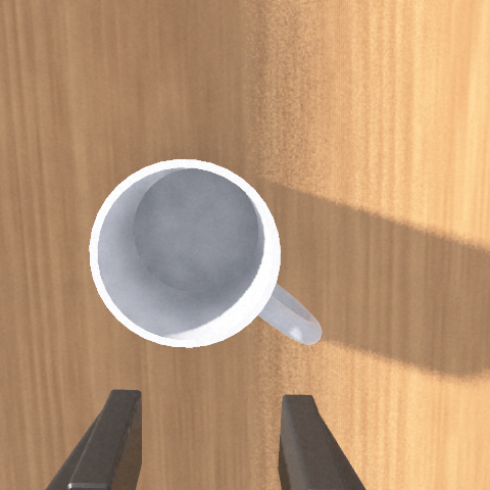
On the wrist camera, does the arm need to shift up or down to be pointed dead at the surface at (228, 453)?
down
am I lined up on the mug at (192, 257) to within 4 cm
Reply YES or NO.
YES
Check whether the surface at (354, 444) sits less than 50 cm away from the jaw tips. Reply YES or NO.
YES
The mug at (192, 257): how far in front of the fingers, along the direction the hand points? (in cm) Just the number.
15.3
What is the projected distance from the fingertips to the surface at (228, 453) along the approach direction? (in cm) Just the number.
15.3
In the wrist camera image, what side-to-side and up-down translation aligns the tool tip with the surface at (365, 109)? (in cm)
7.8 to the right and 8.5 up
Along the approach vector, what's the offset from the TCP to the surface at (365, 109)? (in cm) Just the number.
16.0
